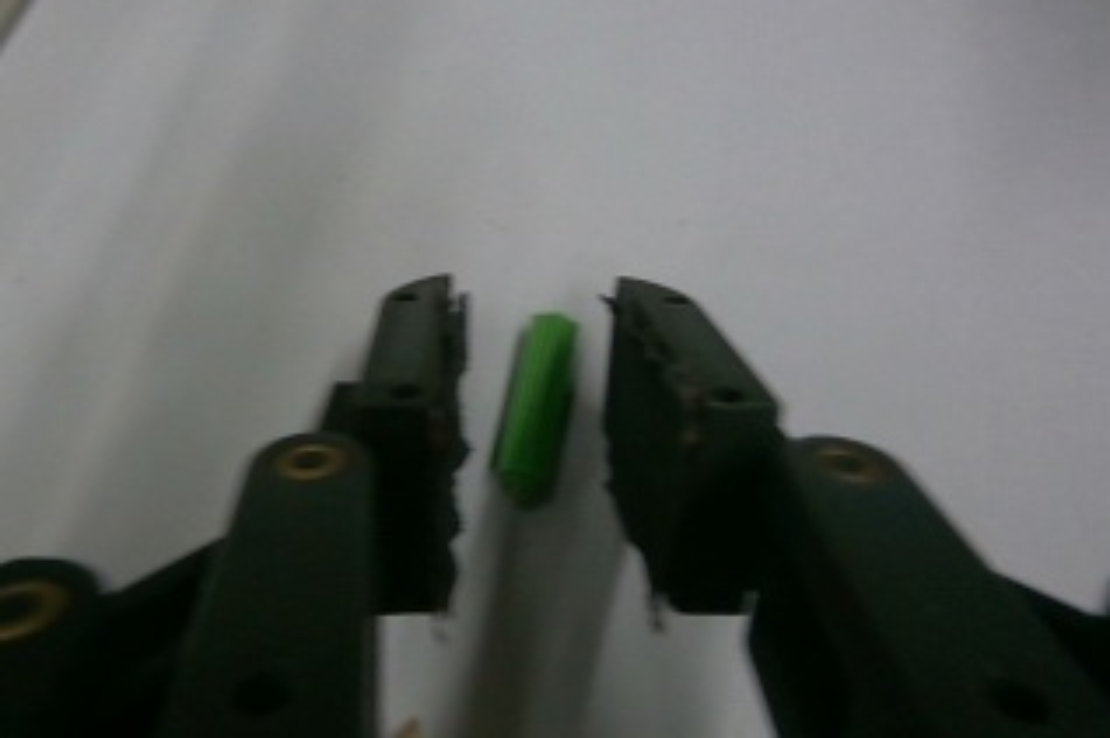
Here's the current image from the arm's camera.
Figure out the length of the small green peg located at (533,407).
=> 2.8 centimetres
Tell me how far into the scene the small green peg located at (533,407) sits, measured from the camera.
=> 10.7 centimetres
